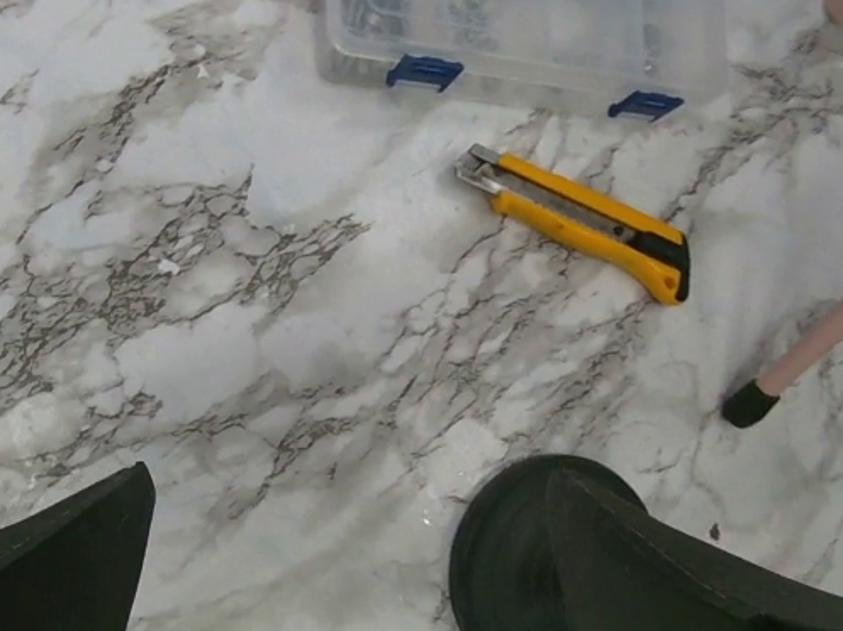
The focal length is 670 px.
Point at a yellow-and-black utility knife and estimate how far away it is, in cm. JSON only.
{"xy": [570, 214], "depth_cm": 33.0}
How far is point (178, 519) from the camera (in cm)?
27.6
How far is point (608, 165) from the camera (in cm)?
35.4
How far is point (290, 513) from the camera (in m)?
0.292
